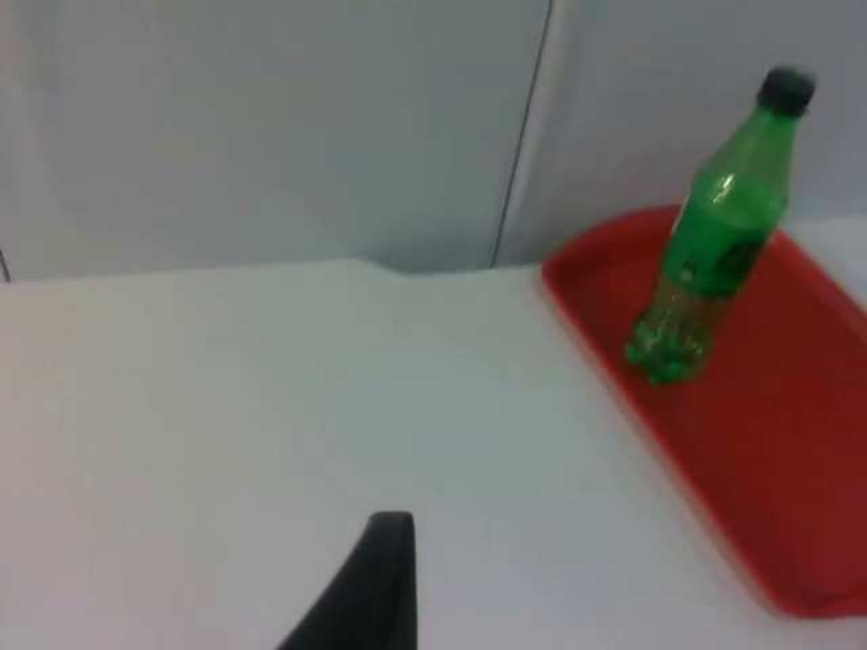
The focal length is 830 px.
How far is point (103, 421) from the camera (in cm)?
57.6
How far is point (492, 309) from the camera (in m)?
0.709
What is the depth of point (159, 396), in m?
0.598
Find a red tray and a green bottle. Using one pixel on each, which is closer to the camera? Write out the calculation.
Red tray: pixel (772, 448), depth ≈ 63.2 cm
Green bottle: pixel (705, 244), depth ≈ 56.3 cm
Comparison: 56.3 < 63.2
Closer: green bottle
